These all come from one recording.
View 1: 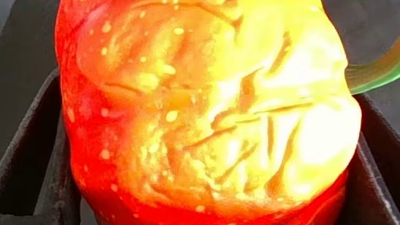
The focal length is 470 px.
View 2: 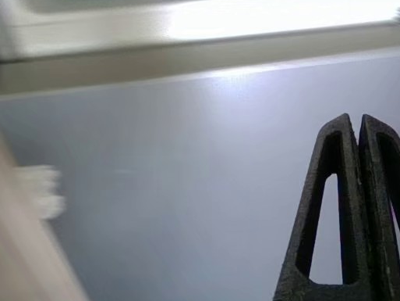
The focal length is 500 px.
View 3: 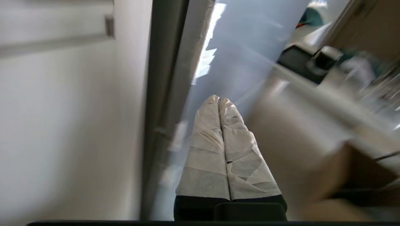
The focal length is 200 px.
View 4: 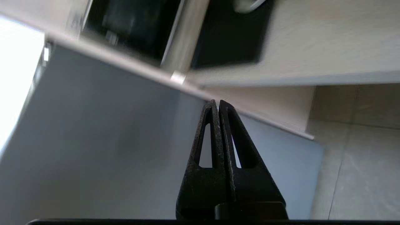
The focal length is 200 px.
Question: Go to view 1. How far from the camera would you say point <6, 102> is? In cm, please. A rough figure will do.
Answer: 19

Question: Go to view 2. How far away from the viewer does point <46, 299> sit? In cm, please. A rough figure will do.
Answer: 97

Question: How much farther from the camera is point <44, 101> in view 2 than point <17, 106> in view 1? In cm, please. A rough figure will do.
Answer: 38

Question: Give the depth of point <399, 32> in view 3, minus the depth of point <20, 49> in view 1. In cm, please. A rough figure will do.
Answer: 228

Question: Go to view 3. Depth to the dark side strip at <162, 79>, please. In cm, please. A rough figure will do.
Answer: 39

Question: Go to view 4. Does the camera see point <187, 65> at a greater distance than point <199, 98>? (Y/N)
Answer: Y

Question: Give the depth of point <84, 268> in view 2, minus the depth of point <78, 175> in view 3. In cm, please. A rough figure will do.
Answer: 39

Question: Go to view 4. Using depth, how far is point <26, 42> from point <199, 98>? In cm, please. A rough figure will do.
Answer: 38

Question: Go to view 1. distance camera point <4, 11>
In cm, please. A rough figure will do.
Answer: 20

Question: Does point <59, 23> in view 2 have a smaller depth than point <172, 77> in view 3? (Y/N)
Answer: N

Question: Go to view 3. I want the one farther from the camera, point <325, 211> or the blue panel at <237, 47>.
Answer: point <325, 211>

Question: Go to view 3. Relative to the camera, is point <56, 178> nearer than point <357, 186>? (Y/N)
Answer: Y

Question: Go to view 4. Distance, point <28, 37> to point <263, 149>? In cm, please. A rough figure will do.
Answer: 69

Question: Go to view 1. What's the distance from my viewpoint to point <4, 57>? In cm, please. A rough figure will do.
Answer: 20

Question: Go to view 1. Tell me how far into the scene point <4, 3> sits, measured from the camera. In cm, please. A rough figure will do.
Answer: 20

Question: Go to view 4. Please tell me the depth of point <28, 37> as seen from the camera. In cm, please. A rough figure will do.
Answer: 35

